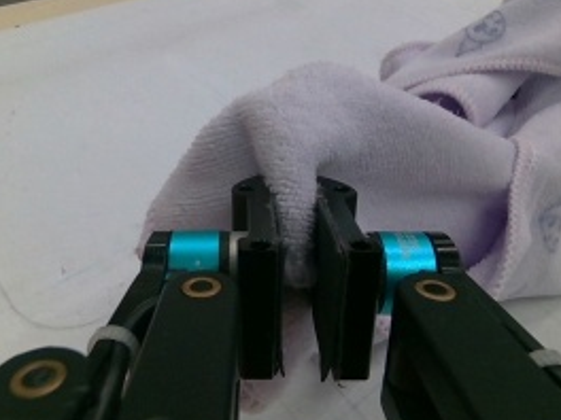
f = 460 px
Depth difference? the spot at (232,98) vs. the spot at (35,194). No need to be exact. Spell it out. Three inches.
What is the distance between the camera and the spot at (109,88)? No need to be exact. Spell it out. Ten inches.
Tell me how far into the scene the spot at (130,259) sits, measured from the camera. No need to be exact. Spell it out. Eight inches.
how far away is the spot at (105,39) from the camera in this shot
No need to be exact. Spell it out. Twelve inches.
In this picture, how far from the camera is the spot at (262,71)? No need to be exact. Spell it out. Twelve inches.
